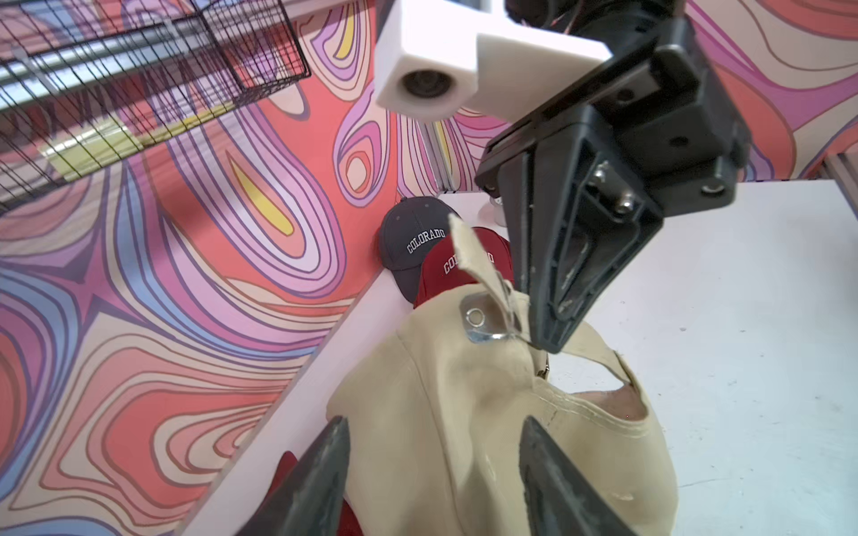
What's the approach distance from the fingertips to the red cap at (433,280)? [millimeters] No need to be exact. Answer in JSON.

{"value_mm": 352}

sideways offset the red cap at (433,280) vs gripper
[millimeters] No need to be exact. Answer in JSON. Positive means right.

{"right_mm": 5}

